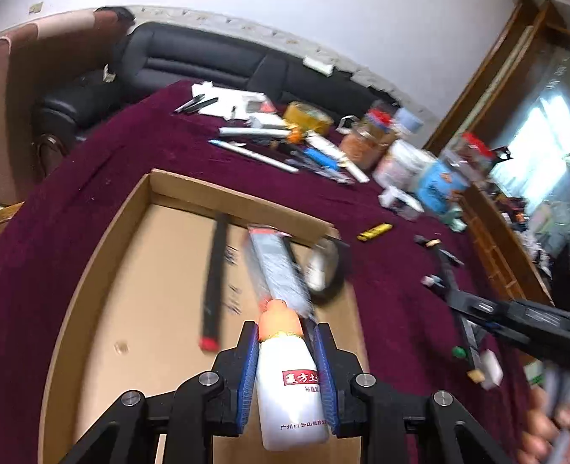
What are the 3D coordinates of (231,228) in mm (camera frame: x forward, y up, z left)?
(263, 4, 55)

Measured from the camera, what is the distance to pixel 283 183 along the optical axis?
377mm

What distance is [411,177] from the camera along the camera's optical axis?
0.51 meters

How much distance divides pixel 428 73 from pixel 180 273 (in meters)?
2.02

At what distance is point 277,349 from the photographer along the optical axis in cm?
10.2

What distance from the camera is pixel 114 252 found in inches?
6.94

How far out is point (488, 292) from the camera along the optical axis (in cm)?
43.3

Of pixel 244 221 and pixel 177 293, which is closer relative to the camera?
pixel 177 293

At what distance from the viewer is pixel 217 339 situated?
0.17 m

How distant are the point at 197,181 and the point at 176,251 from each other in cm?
7.0

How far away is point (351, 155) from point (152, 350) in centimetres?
50.8

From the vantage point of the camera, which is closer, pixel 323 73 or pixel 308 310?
pixel 308 310

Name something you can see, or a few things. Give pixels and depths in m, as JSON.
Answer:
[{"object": "table", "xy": [90, 156], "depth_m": 0.250}, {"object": "cardboard tray", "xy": [120, 266], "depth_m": 0.183}, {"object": "marker", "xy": [215, 279], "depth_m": 0.200}, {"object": "tape roll", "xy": [325, 272], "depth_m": 0.231}, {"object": "white bottle", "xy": [291, 397], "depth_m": 0.080}, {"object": "flat pack", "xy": [279, 266], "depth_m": 0.219}]

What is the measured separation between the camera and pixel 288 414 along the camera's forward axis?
2.99 inches

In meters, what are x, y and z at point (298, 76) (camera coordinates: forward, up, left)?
(1.281, 0.879, -0.078)

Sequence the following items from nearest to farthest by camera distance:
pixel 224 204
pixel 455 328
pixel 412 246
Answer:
pixel 224 204
pixel 455 328
pixel 412 246

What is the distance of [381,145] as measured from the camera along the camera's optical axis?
0.51m

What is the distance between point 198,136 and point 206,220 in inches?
7.54
